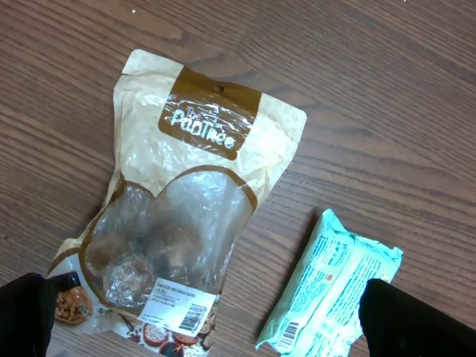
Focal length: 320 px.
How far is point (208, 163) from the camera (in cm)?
25.4
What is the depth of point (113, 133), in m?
0.267
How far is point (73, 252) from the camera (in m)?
0.234
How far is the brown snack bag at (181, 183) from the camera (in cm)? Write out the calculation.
Actual size ≈ 20.9 cm
Opposite edges: (127, 337), (218, 82)
Size in the image = √((218 − 127)² + (337 − 82)²) = 271 px
Distance from the camera = focal length × actual size ÷ size in the image = 320 × 20.9 ÷ 271 = 24.7 cm
